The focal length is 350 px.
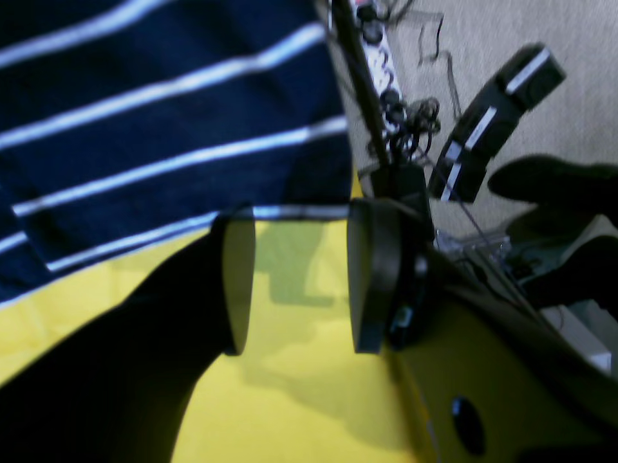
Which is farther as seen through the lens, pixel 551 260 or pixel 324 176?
pixel 551 260

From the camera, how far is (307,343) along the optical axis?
0.593ft

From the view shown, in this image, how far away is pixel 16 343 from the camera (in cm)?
18.7

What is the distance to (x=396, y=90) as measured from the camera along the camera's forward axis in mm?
793

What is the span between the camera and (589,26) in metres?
0.79

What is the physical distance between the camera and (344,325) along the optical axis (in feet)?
0.57

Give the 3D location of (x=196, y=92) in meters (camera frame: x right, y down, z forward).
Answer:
(-0.045, -0.056, 0.141)

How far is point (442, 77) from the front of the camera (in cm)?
85.1

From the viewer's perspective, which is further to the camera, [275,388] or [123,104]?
[275,388]

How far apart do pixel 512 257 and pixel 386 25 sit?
2.280 feet

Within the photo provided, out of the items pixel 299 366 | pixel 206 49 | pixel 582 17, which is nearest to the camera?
pixel 206 49

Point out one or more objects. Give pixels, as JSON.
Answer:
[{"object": "striped hem", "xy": [148, 129]}]

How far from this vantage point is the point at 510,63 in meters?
0.82

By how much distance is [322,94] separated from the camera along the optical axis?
140 mm

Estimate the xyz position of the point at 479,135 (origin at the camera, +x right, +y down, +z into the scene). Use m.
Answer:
(0.421, -0.237, 0.862)

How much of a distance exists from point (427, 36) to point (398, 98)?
0.17 m

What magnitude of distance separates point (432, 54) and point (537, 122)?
12.75 inches

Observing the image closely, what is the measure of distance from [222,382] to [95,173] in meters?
0.13
